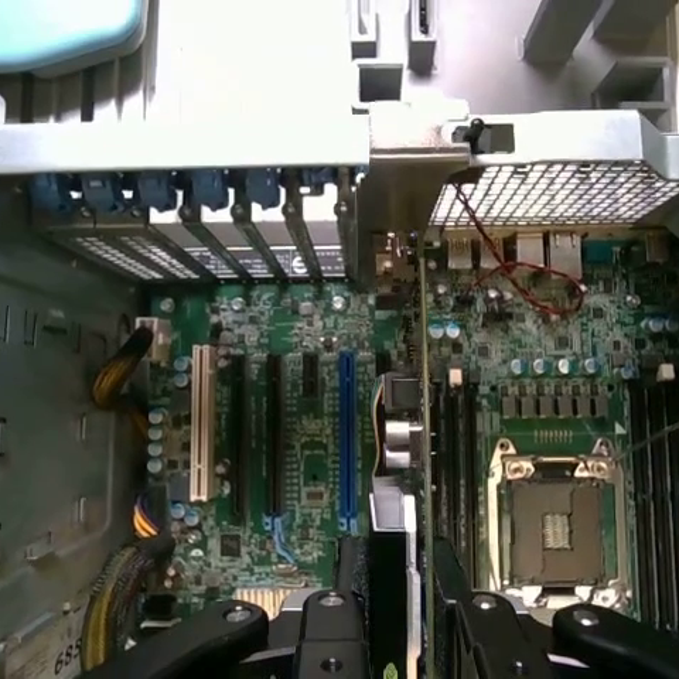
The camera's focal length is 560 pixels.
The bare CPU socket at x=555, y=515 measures 5 centimetres across.
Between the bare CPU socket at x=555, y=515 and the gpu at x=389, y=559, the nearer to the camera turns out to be the gpu.
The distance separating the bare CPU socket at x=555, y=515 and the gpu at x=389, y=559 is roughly 23 centimetres.
